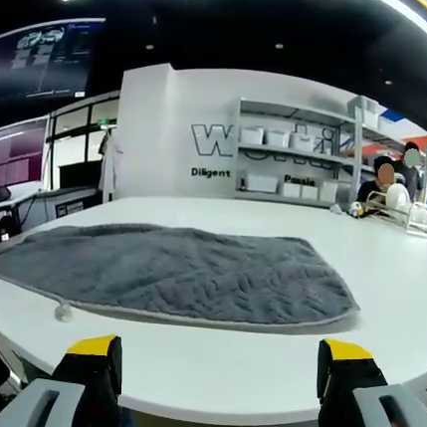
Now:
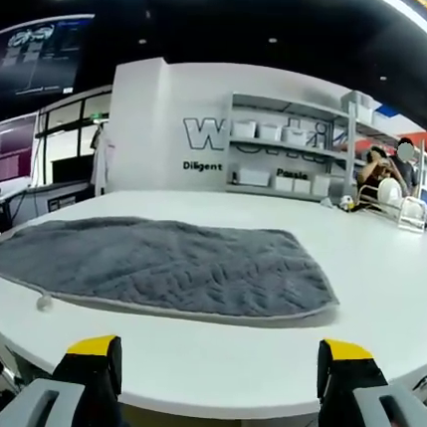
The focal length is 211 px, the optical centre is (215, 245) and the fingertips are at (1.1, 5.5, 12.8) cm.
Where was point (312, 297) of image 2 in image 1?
[334, 303]
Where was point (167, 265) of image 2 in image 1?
[190, 273]
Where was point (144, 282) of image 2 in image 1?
[170, 291]
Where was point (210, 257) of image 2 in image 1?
[232, 265]
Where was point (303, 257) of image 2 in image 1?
[320, 264]
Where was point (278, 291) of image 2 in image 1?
[302, 298]
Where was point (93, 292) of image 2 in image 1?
[117, 301]
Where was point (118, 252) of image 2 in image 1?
[138, 260]
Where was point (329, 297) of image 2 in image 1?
[350, 303]
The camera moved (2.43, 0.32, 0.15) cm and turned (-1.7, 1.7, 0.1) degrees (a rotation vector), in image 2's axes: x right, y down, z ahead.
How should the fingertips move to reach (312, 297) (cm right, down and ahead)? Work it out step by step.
Match in image 1: (334, 303)
Lens distortion: too large to triangulate
Depth by eye ≈ 23.6 cm
Right of the camera ≈ 12.0 cm
Down from the camera ≈ 6.4 cm
From the fingertips = (right, down, depth) - fingertips = (12.0, 6.4, 23.6) - (1.1, 5.5, 12.8) = (10.9, 0.9, 10.8) cm
Between the fingers? no
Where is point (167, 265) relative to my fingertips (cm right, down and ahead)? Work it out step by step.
Match in image 1: (190, 273)
Lens distortion: small
Corrected for the turn = (190, 273) rotated by (1.7, -1.7, -0.1) degrees = (184, 267)
Disparity in x = 184 - 167 = 17 px
Pixels from centre = 184 - 215 = -31 px
Depth = (focal length * move right - pixels from centre * move ahead) / disparity = (211 * 2.43 - (-31) * 0.15) / 17 = (512.73 - (-4.65)) / 17 = 517.38 / 17 = 30.4 cm
Right of the camera = (x - centre x) * depth / focal length = (167 - 215) * 30.4 / 211 = -6.9 cm
Down from the camera = (y - centre y) * depth / focal length = (265 - 245) * 30.4 / 211 = 2.9 cm
From the fingertips = (right, down, depth) - fingertips = (-6.9, 2.9, 30.4) - (1.1, 5.5, 12.8) = (-8.0, -2.6, 17.6) cm
Between the fingers? no
